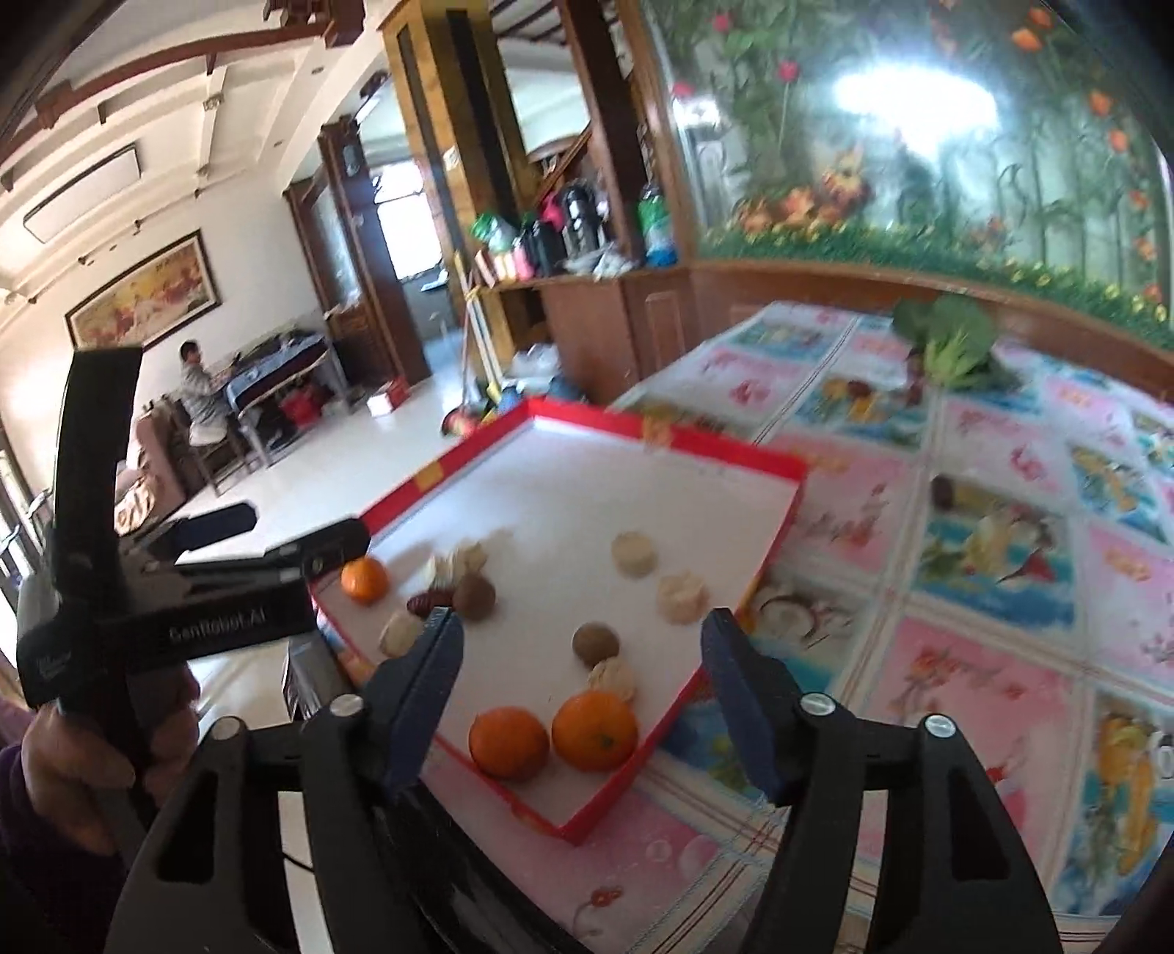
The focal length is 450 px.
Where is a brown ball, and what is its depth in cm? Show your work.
Location: (596, 641)
Opposite edges: (574, 653), (614, 631)
Span in the image = sqrt((614 - 574)**2 + (653 - 631)**2) = 46 px
True span ~ 2.2 cm
Distance from the camera = focal length * true span / span in the image = 450 * 2.2 / 46 = 21.5 cm
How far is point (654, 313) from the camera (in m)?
1.475
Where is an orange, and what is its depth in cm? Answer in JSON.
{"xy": [593, 730], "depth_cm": 15.6}
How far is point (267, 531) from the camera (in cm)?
203.1
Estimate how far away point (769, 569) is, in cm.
24.5
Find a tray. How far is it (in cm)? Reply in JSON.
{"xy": [548, 481], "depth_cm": 34.6}
